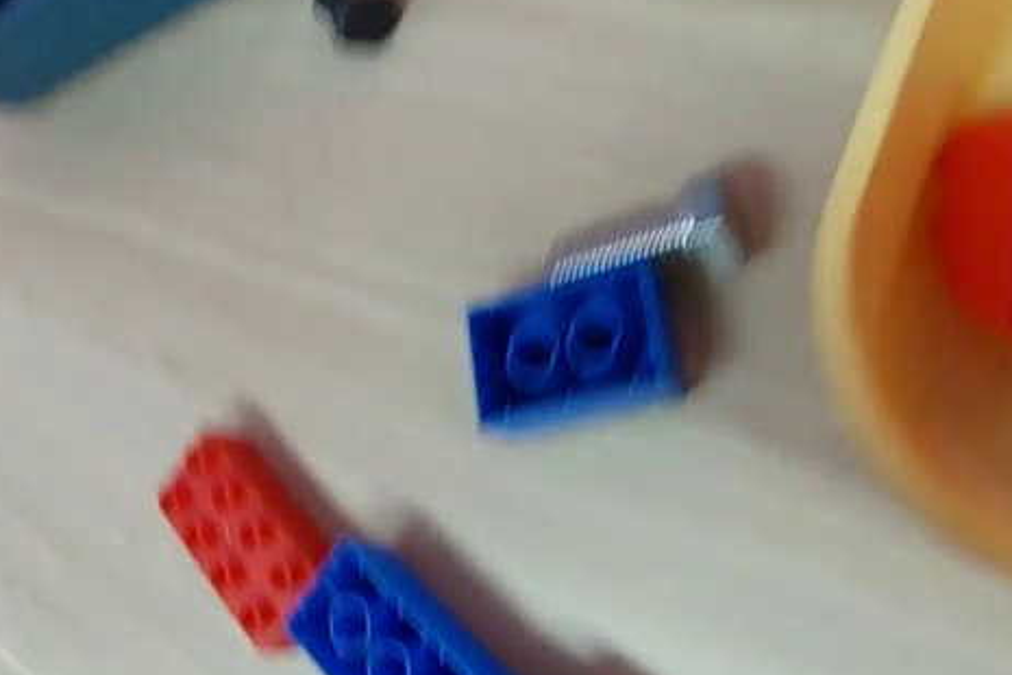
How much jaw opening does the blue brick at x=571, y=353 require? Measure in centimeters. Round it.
The blue brick at x=571, y=353: about 3 cm.

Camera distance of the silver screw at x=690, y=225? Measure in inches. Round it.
Around 8 in.

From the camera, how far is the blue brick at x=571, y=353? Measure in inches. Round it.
Approximately 8 in.

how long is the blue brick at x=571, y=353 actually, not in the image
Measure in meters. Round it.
I'd put the blue brick at x=571, y=353 at 0.05 m.

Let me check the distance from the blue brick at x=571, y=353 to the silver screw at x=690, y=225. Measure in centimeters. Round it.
About 4 cm apart.

